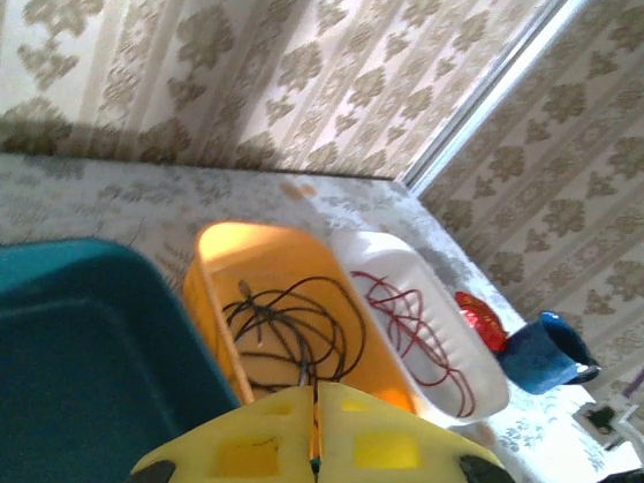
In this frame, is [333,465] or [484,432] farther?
[484,432]

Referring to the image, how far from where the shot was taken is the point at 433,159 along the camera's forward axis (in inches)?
35.99

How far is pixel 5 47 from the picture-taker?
37.1cm

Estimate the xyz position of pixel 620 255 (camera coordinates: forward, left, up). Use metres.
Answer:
(0.728, -0.478, -0.022)

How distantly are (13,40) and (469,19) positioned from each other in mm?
602

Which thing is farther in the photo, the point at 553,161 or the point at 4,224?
the point at 553,161

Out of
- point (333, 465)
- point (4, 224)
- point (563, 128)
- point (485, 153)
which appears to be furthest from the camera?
point (485, 153)

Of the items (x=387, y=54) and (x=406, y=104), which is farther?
(x=406, y=104)

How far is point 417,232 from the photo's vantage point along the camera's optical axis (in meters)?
0.799

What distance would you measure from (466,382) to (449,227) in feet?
1.511

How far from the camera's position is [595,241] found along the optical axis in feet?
2.463

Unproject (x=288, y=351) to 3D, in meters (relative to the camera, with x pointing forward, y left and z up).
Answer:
(0.435, 0.033, -0.106)

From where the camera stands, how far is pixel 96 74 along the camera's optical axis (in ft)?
1.413

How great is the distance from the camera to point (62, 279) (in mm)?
326

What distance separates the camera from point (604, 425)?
423mm

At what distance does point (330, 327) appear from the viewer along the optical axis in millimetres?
453

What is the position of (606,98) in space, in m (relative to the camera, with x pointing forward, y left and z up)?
(0.729, -0.456, 0.229)

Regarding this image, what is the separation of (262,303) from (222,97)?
258 millimetres

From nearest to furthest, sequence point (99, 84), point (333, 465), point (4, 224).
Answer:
point (333, 465)
point (4, 224)
point (99, 84)

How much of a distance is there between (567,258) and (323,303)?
528 mm

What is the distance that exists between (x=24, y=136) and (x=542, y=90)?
2.583 ft

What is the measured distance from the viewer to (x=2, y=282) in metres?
0.294

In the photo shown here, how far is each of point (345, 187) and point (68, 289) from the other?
0.512 meters
